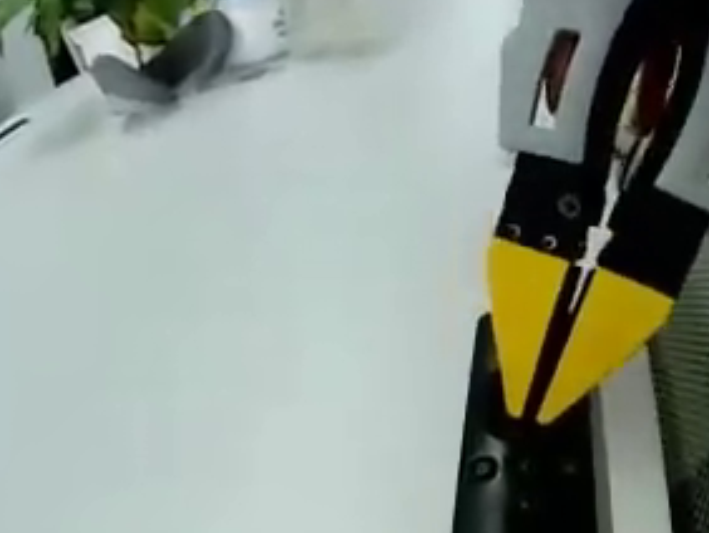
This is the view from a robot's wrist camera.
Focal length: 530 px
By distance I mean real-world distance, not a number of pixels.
The direct distance between the point at (647,54) and the point at (290,64) works out to 555 mm.
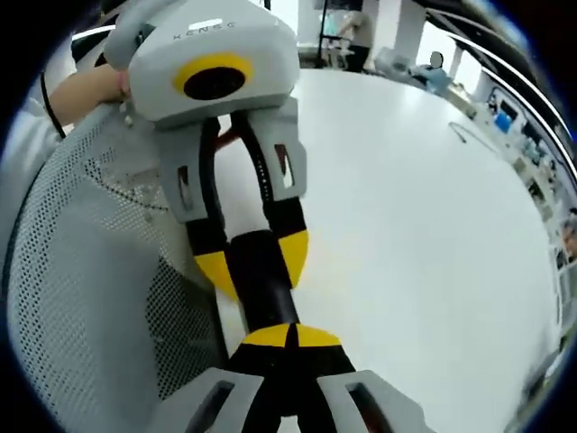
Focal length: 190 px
The direct distance between the point at (410,161) and the point at (242,154) works out to 249 mm.
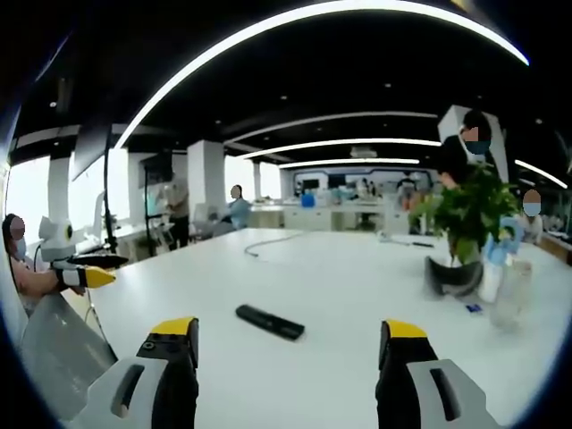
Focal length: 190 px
The direct distance between the point at (250,153) and the point at (200,89) works out to 3014 mm.
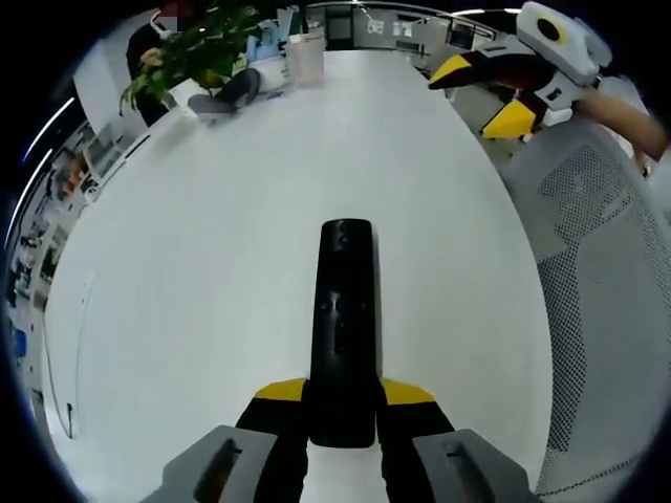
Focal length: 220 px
The direct distance between the point at (214,350) and the point at (492,158) works out to 375 mm.
